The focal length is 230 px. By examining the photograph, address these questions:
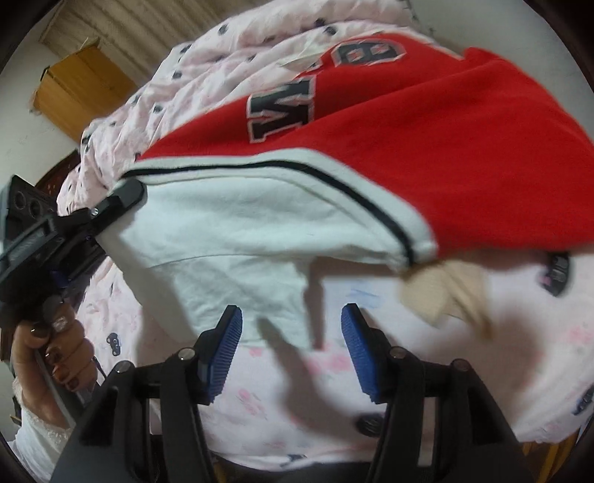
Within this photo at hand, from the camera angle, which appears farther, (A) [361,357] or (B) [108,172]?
(B) [108,172]

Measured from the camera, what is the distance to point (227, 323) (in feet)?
0.32

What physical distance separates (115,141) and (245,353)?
68.2 centimetres

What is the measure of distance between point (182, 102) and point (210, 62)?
131 millimetres

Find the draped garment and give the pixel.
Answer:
(371,149)

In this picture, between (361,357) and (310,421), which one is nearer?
(361,357)

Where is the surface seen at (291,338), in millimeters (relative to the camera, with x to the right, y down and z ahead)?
(0, 56, 137)

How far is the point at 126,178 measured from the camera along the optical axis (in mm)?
129

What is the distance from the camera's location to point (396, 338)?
0.11 meters

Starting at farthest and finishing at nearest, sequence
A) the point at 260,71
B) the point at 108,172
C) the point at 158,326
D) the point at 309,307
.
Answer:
the point at 108,172, the point at 260,71, the point at 158,326, the point at 309,307

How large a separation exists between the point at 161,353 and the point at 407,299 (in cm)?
22.8

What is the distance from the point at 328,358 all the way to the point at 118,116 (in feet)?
2.89

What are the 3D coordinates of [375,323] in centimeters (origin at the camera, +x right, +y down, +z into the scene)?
(4.6, 4.1, 11.6)

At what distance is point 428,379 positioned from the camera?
2.30 inches

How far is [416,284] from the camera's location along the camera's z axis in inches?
4.26

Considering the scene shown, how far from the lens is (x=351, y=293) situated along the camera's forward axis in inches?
5.04

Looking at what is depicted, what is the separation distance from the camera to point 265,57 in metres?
0.31

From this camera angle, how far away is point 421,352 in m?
0.10
